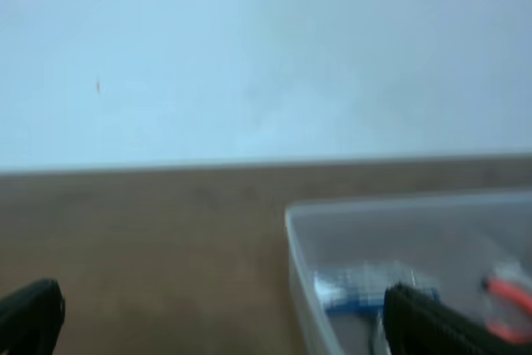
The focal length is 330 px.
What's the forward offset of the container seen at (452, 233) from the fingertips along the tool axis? 244 mm.
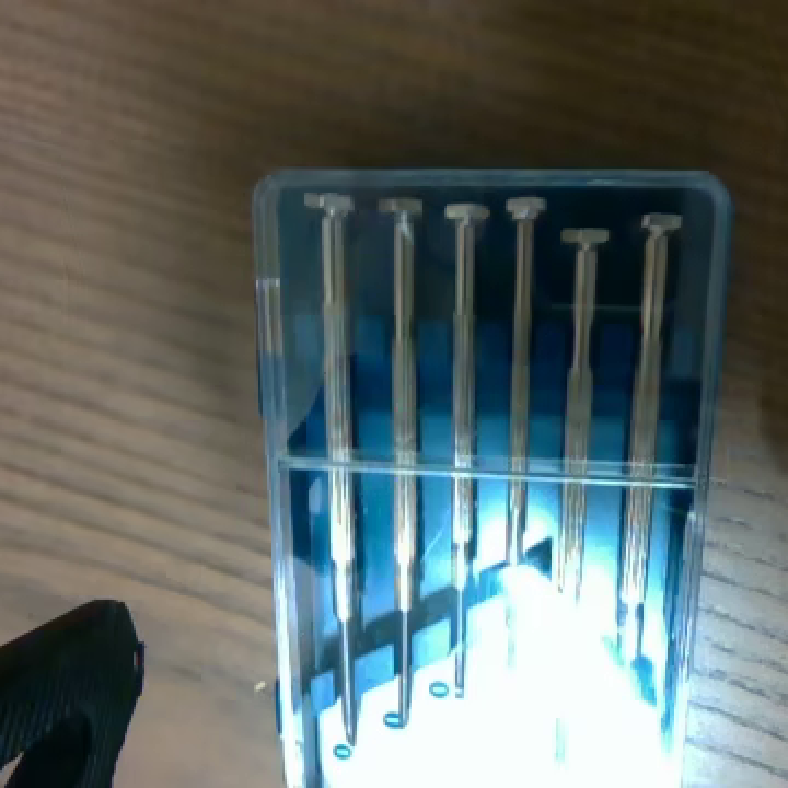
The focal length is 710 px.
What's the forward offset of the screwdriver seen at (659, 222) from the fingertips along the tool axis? 43 mm.
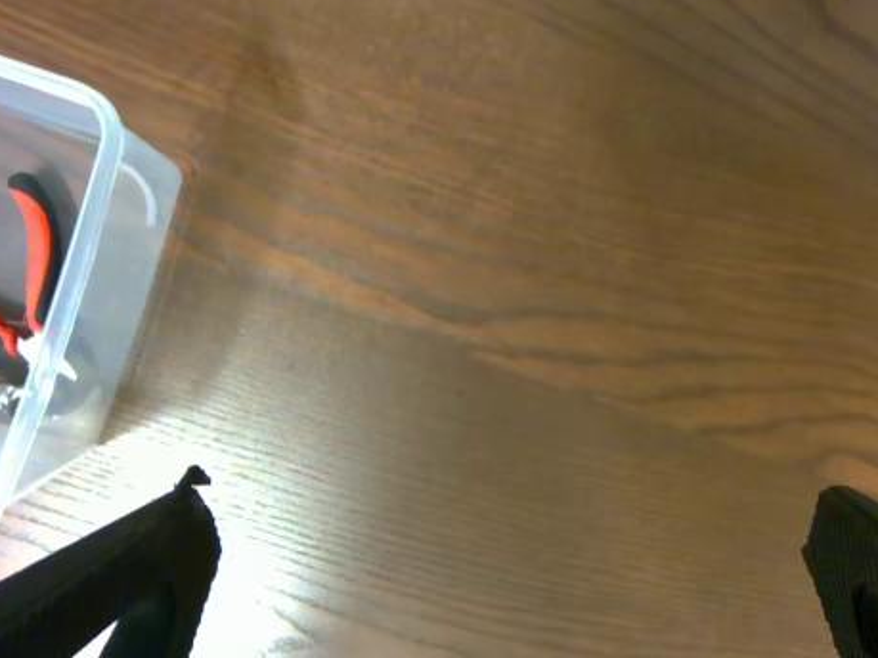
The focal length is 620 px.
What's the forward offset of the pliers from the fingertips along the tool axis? 205 mm.
